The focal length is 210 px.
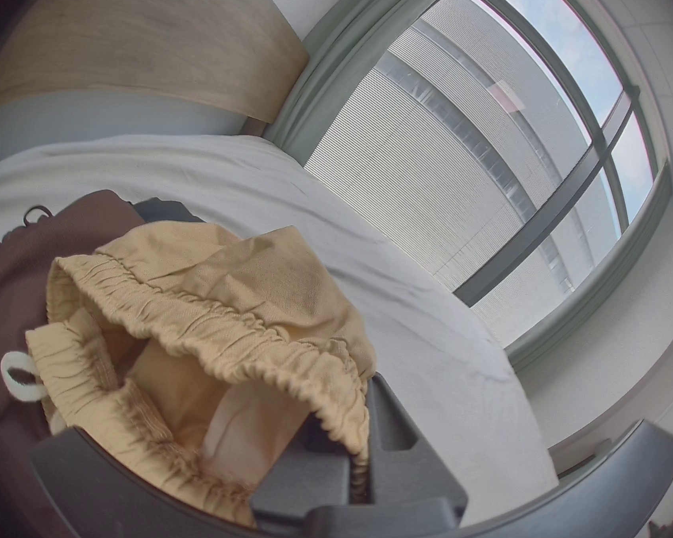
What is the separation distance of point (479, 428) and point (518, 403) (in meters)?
0.571

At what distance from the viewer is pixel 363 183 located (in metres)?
1.099

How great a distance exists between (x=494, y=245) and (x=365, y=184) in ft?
3.129

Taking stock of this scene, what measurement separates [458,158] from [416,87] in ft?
1.508

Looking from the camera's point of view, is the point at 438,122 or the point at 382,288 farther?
the point at 438,122

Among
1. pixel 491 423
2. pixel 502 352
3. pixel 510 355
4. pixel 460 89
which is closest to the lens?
pixel 491 423

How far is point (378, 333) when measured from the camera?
0.400m

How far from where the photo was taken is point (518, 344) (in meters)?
1.246

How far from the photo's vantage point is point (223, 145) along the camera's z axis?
0.548m

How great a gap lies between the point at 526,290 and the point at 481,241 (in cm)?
54.8

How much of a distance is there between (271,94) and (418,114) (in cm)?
74.8

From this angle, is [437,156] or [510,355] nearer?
[437,156]

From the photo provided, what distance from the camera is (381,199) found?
112.6 cm

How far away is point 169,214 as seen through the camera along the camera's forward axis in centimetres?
19.9

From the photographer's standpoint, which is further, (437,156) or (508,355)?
(508,355)

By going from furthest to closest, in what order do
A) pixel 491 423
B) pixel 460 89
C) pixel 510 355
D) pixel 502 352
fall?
pixel 510 355 > pixel 502 352 > pixel 460 89 > pixel 491 423

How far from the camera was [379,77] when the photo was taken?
0.817m

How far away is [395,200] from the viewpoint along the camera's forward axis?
111.7cm

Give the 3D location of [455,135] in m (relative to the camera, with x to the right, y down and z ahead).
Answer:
(0.646, -0.741, 0.891)

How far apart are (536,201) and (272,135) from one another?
1669mm

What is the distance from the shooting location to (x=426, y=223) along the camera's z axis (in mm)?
1148

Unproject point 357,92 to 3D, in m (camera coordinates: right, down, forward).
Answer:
(0.096, -0.937, 0.873)

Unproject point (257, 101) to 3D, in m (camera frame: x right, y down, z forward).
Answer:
(-0.339, -0.685, 0.676)
